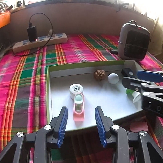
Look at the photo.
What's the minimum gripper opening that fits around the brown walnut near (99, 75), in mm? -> ~28 mm
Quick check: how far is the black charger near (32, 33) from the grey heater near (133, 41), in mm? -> ~400 mm
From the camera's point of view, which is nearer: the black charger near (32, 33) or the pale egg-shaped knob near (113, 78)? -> The pale egg-shaped knob
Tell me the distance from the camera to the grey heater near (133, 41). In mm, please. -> ~256 mm
